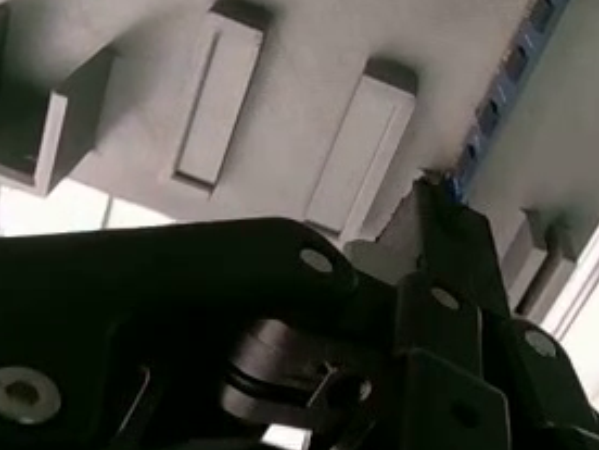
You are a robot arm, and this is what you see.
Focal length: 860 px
Input: At what distance from the camera does pixel column 476, row 442 appear, in centimeters?
Output: 8.7 cm
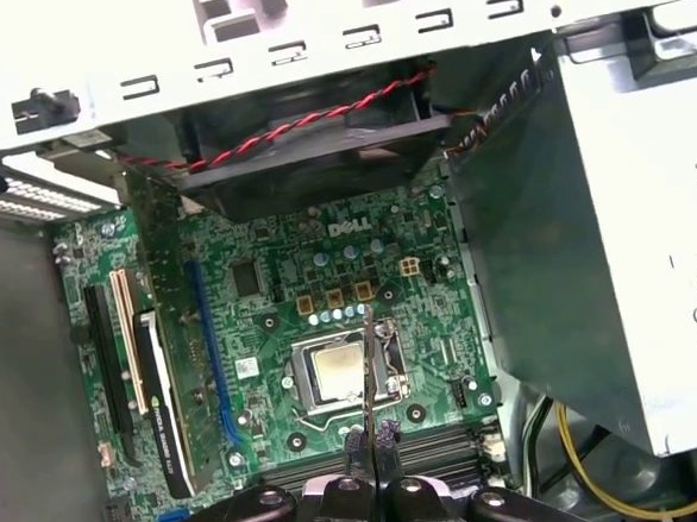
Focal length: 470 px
Input: At what distance from the camera does pixel column 79, row 174 appear, in centimeters?
Output: 20.5 cm
